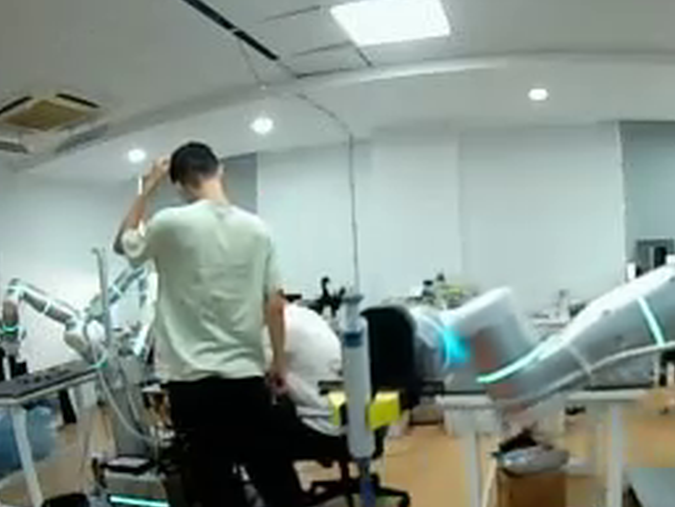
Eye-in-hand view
Depth-wise, point (400, 111) or point (193, 38): which comes first?
point (193, 38)
Find the distance between point (172, 461) and the camera. A rough figure will do.
2.6 meters
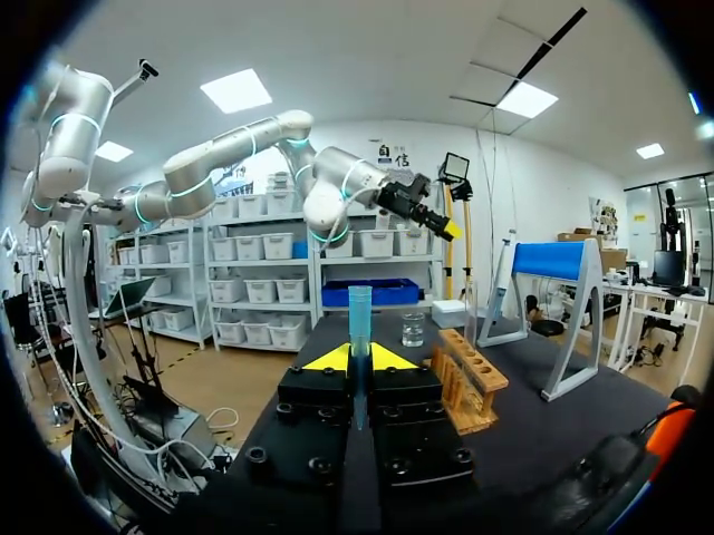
Depth-wise, point (455, 397) or the rack at (469, 385): which comes first?
point (455, 397)
Find the distance between point (170, 334) and the camera. A rough figure will do.
2.1 meters
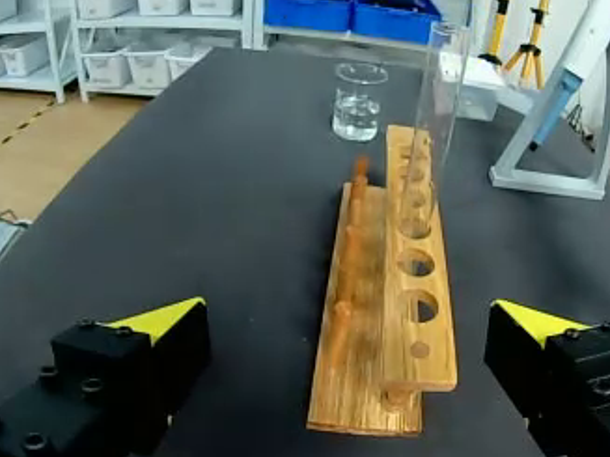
Depth-wise, the rack at (390, 254) or point (34, 17): which comes first?
the rack at (390, 254)
Find the distance between point (180, 299) and the camera. A rough figure will do.
0.3 meters
